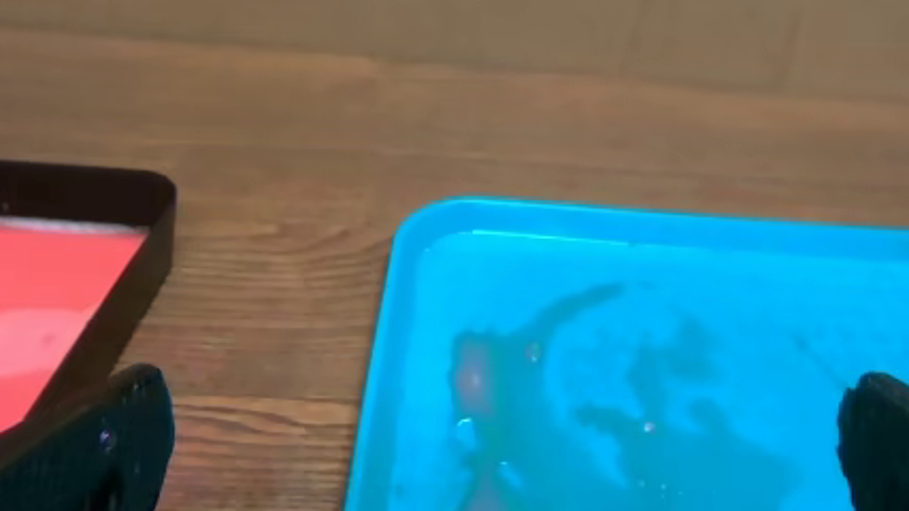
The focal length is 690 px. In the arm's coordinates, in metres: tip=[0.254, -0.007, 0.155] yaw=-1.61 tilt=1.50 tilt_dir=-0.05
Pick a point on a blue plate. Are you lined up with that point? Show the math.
Blue plate: at (622, 350)
Where the gripper would land if lowered straight down: below the image
Gap right in the image ≈ 0.076 m
Gap up in the image ≈ 0.176 m
Image right, in the arm's axes = (cos(yaw), sin(yaw)) = (cos(-1.61), sin(-1.61)) = (-0.039, -0.999)
Image up, in the arm's axes = (-sin(yaw), cos(yaw)) = (0.999, -0.039)
Move = gap right × image right + gap up × image up = 0.076 × (-0.039, -0.999) + 0.176 × (0.999, -0.039) = (0.173, -0.083) m
New position = tip + move = (0.254, -0.007) + (0.173, -0.083) = (0.427, -0.090) m
Length of the move = √(0.173² + (-0.083)²) = 0.192 m
Lined up (within 0.02 m)? 0.192 ≥ 0.02, so no
